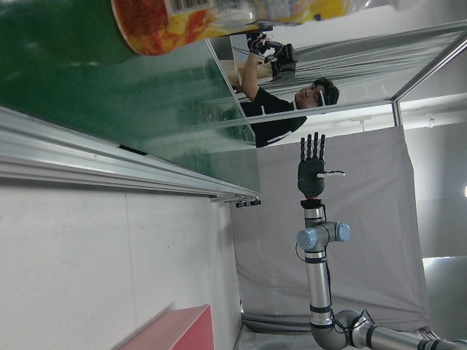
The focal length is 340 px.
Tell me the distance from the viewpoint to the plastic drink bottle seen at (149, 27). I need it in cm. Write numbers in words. twenty-four centimetres
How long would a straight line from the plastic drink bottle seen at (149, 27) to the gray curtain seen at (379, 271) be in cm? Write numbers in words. one hundred seventy-five centimetres
